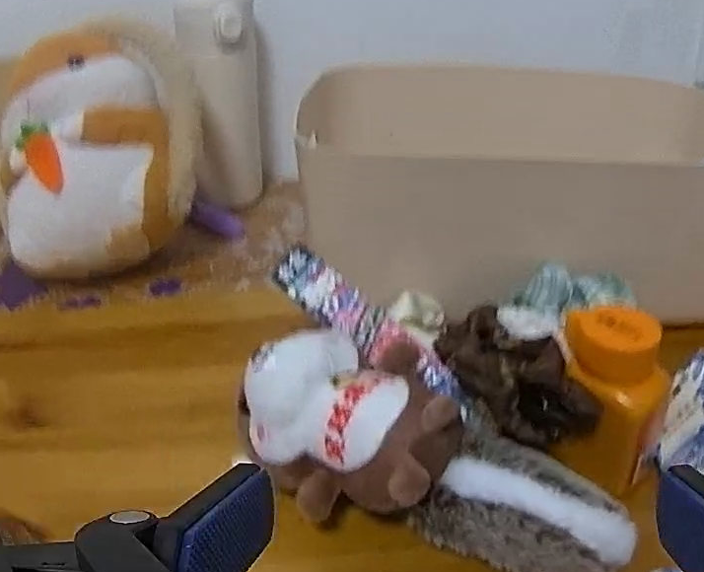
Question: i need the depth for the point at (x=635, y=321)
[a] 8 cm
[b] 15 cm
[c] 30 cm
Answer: [c]

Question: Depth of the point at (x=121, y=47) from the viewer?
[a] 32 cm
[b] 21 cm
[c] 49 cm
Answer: [c]

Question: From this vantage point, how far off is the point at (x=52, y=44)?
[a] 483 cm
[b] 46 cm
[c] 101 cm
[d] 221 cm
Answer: [b]

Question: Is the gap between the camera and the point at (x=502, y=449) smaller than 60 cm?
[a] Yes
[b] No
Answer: [a]

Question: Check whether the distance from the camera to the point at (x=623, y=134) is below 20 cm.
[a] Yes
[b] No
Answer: [b]

